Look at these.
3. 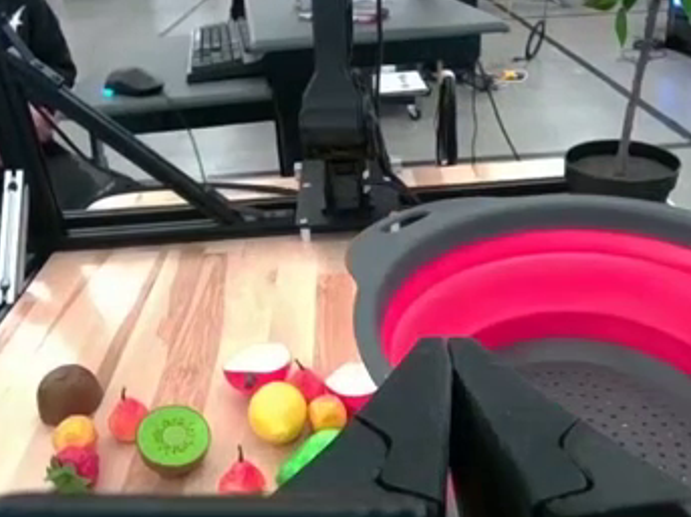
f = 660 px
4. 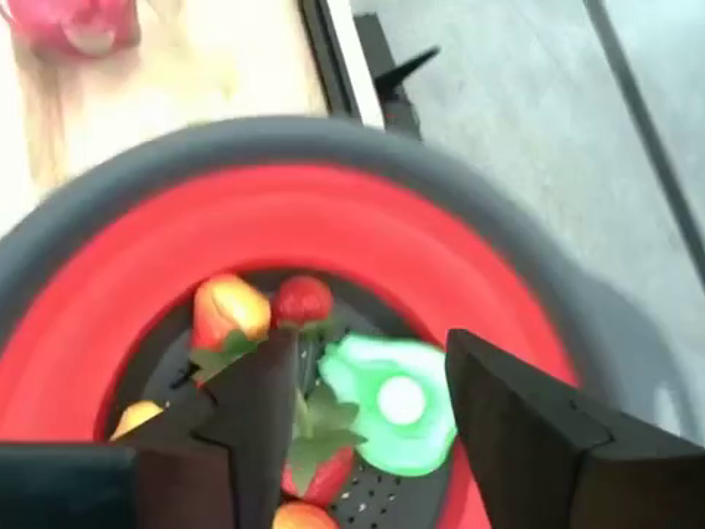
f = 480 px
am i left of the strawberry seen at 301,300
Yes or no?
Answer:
No
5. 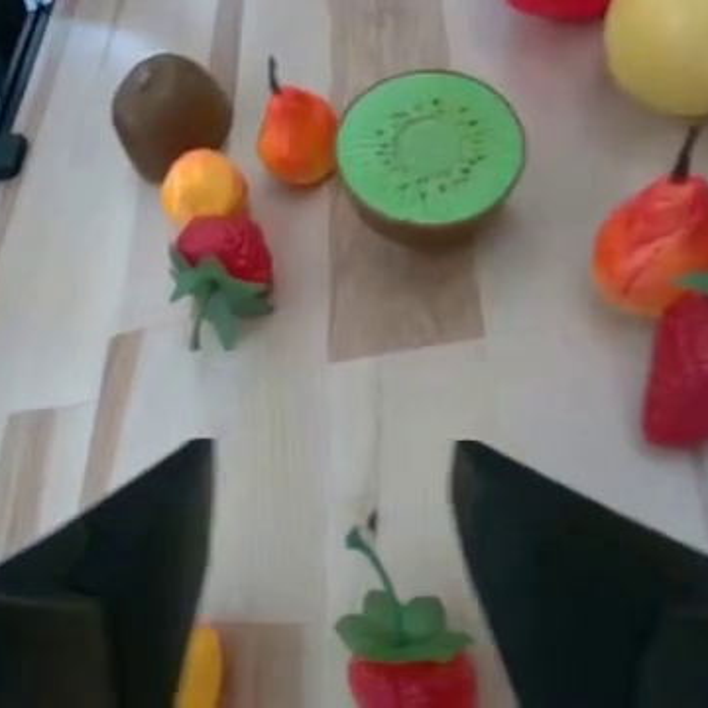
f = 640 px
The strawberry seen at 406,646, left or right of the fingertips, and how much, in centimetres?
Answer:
Right: 1.7 cm
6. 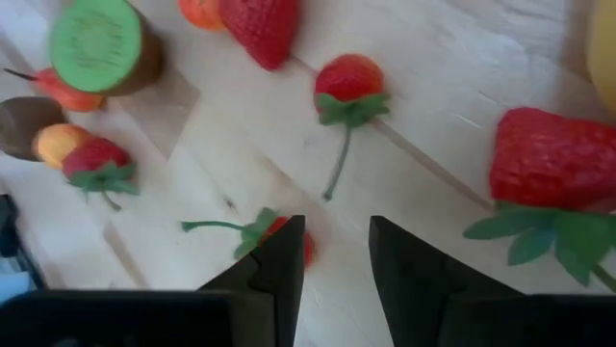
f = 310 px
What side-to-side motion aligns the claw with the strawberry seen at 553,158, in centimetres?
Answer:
Right: 4.8 cm
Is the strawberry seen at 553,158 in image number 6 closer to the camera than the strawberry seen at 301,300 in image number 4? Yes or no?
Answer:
Yes
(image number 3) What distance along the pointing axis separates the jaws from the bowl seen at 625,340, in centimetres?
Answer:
Around 17.9 cm
